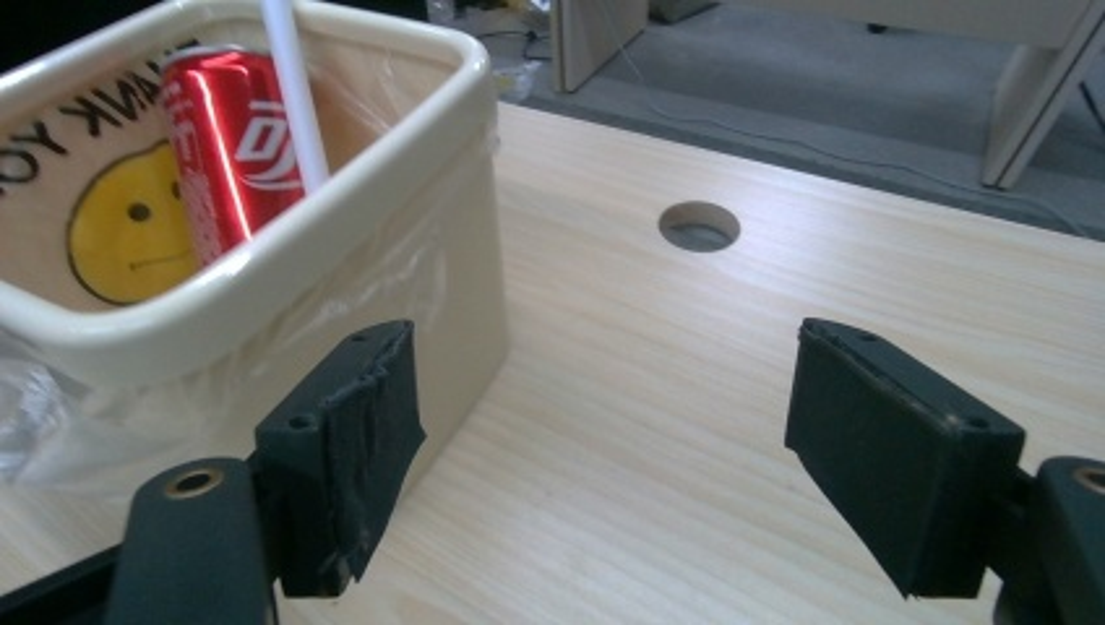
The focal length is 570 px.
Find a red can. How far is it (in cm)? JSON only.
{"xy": [220, 87], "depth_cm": 21.5}
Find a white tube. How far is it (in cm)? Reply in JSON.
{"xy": [306, 149], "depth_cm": 22.2}
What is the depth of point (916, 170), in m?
1.459
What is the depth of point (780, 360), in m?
0.282
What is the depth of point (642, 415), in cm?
26.5
